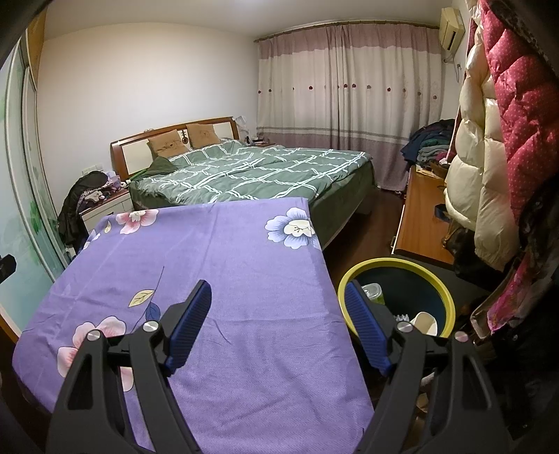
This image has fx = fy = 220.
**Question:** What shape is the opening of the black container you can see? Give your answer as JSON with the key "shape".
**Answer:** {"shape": "round"}

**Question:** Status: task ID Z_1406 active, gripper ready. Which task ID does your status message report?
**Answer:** Task ID Z_1406

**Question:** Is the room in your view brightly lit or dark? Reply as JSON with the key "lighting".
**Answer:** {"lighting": "brightly lit"}

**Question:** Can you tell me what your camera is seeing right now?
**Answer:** I see a bedroom with a bed in green patterned bedding, closed curtains, a floral purple cloth in the foreground, a black container with a yellow rim, and puffy jackets hanging on the right.

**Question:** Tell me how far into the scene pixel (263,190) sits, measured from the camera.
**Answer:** 1.119m

